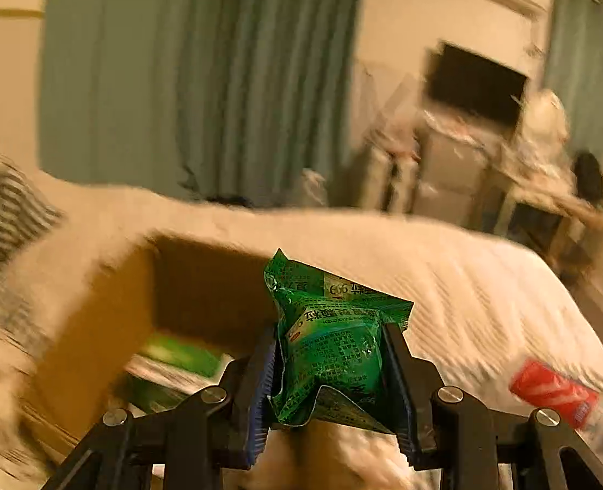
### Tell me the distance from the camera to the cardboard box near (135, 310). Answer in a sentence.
The photo places the cardboard box near (135, 310) at a depth of 0.36 metres.

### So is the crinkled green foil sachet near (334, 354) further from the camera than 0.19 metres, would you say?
no

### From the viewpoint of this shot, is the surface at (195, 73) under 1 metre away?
no

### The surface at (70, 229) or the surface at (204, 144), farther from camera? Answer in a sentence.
Comparing the surface at (204, 144) and the surface at (70, 229), the more distant object is the surface at (204, 144).

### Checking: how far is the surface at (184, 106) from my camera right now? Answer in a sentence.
The camera is separated from the surface at (184, 106) by 1.80 metres.

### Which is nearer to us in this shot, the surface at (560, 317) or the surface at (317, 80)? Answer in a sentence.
Looking at the surface at (560, 317) and the surface at (317, 80), the camera sits closer to the surface at (560, 317).

